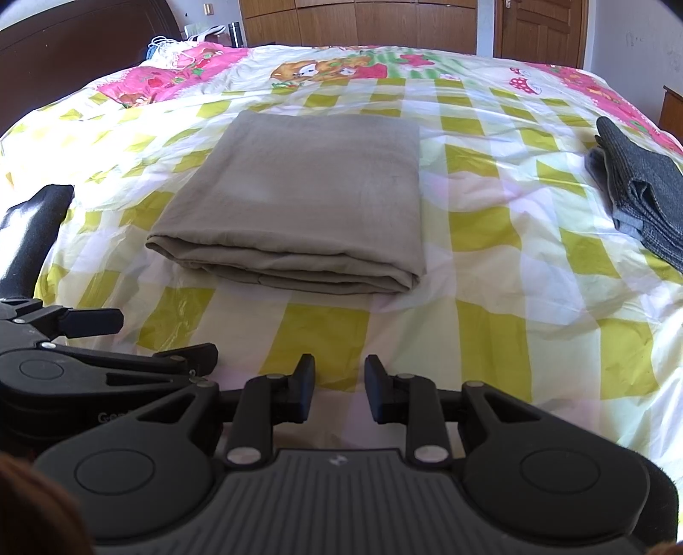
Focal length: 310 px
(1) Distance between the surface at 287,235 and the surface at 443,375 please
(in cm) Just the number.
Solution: 13
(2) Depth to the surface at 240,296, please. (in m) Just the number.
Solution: 0.22
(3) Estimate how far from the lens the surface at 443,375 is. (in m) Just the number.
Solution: 0.16
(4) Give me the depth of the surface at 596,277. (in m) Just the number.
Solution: 0.20
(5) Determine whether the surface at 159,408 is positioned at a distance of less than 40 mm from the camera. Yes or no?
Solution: No.
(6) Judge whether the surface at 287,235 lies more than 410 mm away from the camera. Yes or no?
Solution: No.
